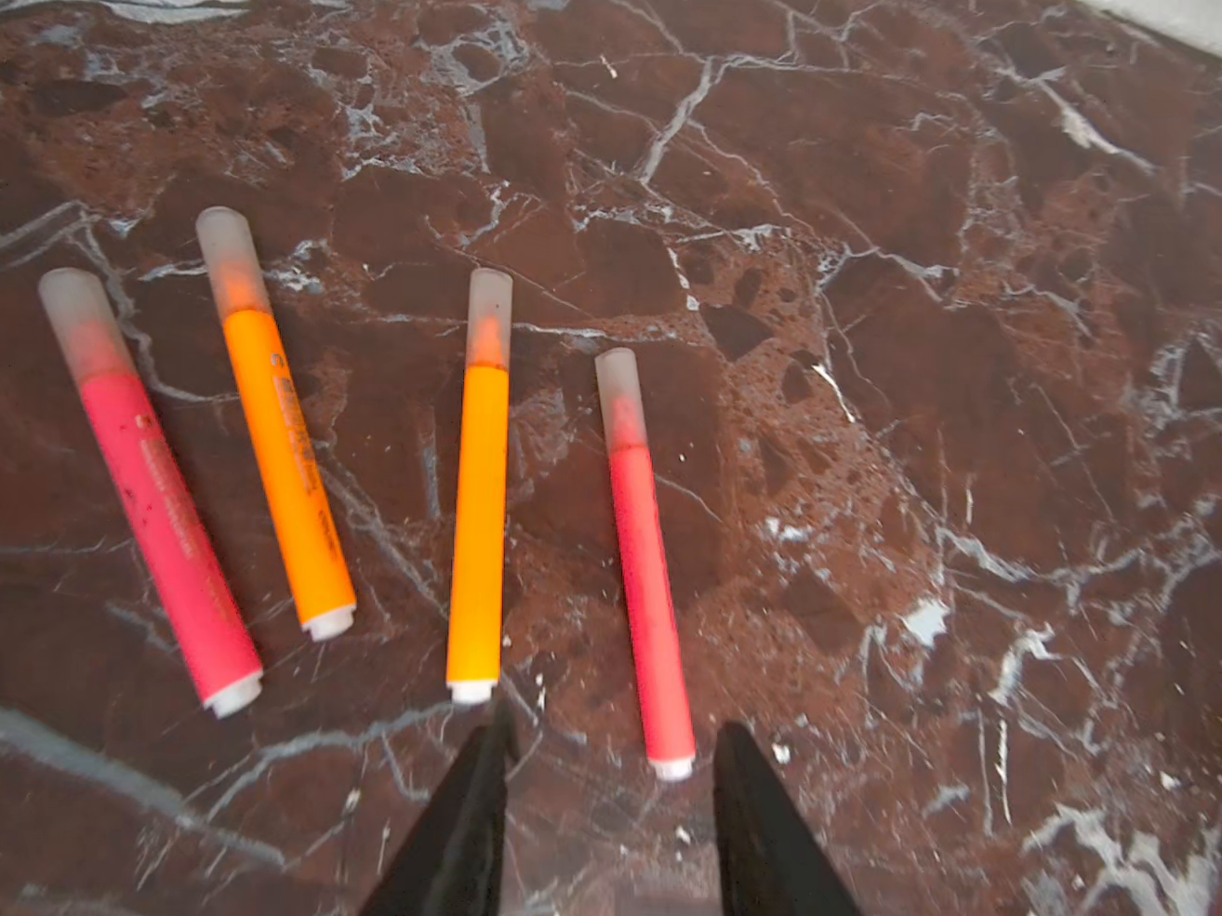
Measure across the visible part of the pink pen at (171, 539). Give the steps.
Actual size: about 13.4 cm
Opposite edges: (59, 268), (241, 707)
Size in pixels = sqrt((241 - 59)^2 + (707 - 268)^2) = 475 px
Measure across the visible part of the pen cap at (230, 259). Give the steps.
Actual size: about 3.4 cm
Opposite edges: (216, 207), (244, 309)
Size in pixels = sqrt((244 - 216)^2 + (309 - 207)^2) = 106 px
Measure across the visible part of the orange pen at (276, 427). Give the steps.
Actual size: about 13.5 cm
Opposite edges: (215, 207), (335, 635)
Size in pixels = sqrt((335 - 215)^2 + (635 - 207)^2) = 445 px
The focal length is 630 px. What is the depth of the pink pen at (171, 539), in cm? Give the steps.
Depth = focal length * actual size / size in pixels = 630 * 13.4 / 475 = 17.8 cm
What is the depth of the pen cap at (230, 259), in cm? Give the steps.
Depth = focal length * actual size / size in pixels = 630 * 3.4 / 106 = 20.2 cm
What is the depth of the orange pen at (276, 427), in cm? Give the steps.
Depth = focal length * actual size / size in pixels = 630 * 13.5 / 445 = 19.1 cm
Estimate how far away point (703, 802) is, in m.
0.20
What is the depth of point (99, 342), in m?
0.19
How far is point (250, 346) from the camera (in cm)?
19.7
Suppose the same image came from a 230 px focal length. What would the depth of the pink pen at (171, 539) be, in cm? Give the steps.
Depth = focal length * actual size / size in pixels = 230 * 13.4 / 475 = 6.5 cm
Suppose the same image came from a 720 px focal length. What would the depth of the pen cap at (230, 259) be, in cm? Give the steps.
Depth = focal length * actual size / size in pixels = 720 * 3.4 / 106 = 23.1 cm
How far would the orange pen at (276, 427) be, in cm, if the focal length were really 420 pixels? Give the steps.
Depth = focal length * actual size / size in pixels = 420 * 13.5 / 445 = 12.7 cm
